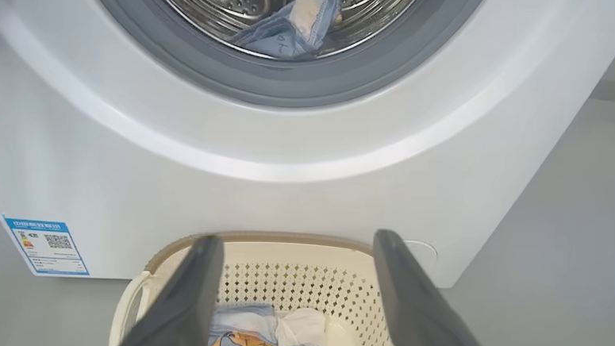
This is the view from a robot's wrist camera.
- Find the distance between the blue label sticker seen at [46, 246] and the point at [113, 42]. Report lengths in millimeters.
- Just about 278 mm.
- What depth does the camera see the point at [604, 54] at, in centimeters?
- The point at [604, 54] sits about 33.9 cm away.
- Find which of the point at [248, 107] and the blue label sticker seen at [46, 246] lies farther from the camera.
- I'd go with the blue label sticker seen at [46, 246].
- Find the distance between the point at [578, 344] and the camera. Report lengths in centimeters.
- It's roughly 55.3 cm from the lens.
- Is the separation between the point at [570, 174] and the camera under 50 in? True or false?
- True.
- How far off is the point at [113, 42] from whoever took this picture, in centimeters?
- Looks like 32.4 cm.
